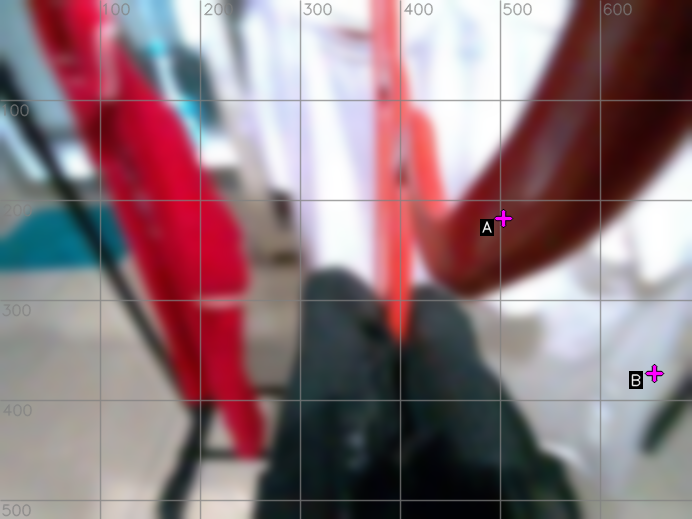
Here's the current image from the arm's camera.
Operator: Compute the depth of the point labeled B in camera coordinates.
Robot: Approximately 24.4 inches.
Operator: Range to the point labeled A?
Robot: I'd estimate 2.8 inches.
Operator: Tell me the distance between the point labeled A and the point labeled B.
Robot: Roughly 27.0 inches in a straight line.
